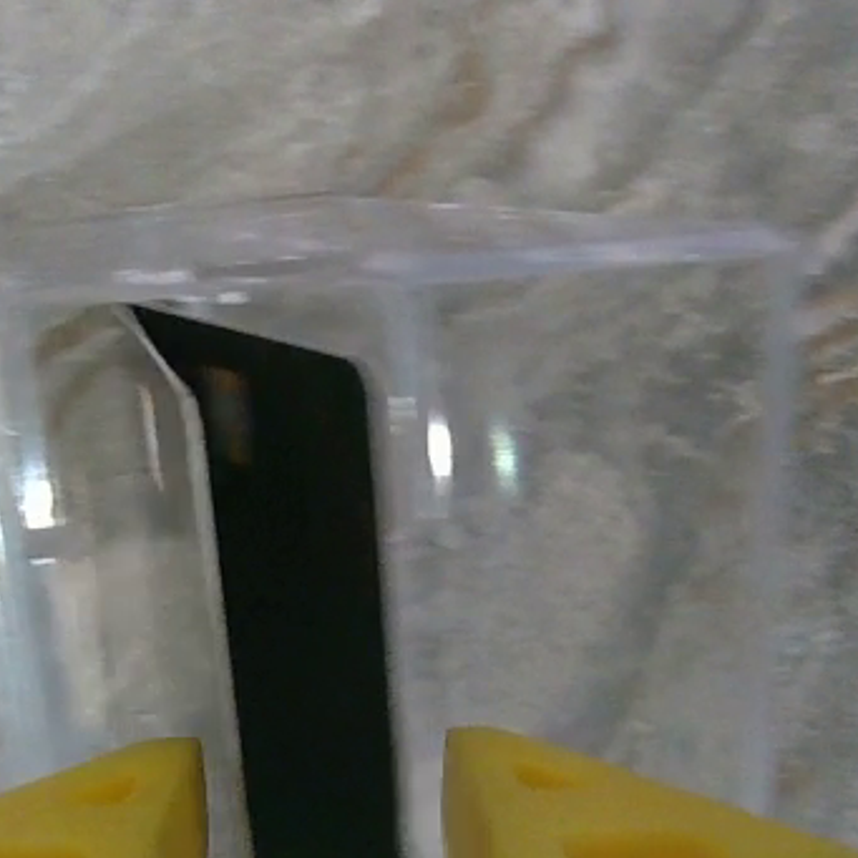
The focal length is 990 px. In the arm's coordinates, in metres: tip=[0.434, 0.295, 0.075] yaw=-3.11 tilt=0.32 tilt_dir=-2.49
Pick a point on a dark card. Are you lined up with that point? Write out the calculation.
Dark card: pixel (308, 625)
Where the gripper would land: (296, 714)
Gap right in the image ≈ 0.002 m
Gap up in the image ≈ 0.010 m
Image right, in the arm's axes = (cos(yaw), sin(yaw)) = (cos(-3.11), sin(-3.11)) = (-1.000, -0.032)
Image up, in the arm's axes = (-sin(yaw), cos(yaw)) = (0.032, -1.000)
Move = gap right × image right + gap up × image up = 0.002 × (-1.000, -0.032) + 0.010 × (0.032, -1.000) = (-0.002, -0.010) m
New position = tip + move = (0.434, 0.295) + (-0.002, -0.010) = (0.432, 0.285) m
Distance to move = √((-0.002)² + (-0.010)²) = 0.010 m
Lined up (within 0.02 m)? 0.010 < 0.02, so yes
